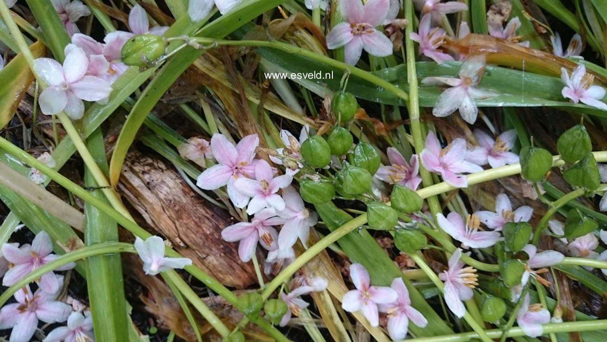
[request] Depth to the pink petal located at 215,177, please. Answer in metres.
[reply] 0.174 m
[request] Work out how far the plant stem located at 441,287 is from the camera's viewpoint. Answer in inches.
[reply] 6.8 in
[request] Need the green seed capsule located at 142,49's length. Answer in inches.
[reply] 0.4 in
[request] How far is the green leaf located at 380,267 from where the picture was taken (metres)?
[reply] 0.181 m
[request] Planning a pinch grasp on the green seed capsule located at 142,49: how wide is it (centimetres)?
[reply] 0.7 cm
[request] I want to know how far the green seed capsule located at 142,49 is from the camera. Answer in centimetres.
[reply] 14.5 cm
